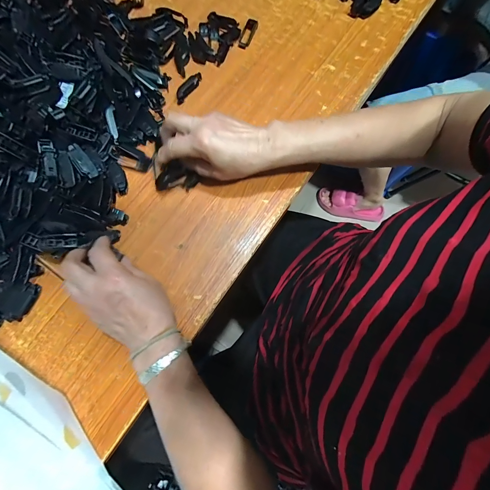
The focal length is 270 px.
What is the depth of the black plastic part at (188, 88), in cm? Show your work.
Endpoints: (201, 73), (176, 100)
True size ~ 5.5 cm
Size in the image = sqrt((201 - 176)**2 + (100 - 73)**2) = 37 px
Depth = focal length * true size / size in the image = 270 * 5.5 / 37 = 40.1 cm
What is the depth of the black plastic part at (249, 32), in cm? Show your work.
Endpoints: (254, 19), (240, 48)
True size ~ 5.2 cm
Size in the image = sqrt((254 - 240)**2 + (48 - 19)**2) = 32 px
Depth = focal length * true size / size in the image = 270 * 5.2 / 32 = 43.9 cm
